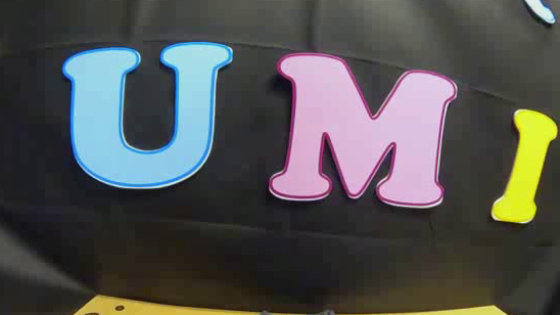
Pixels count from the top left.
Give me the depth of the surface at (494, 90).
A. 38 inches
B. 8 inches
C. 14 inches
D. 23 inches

D. 23 inches

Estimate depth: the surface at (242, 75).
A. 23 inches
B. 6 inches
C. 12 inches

A. 23 inches

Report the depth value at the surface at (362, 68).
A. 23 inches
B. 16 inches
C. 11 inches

A. 23 inches

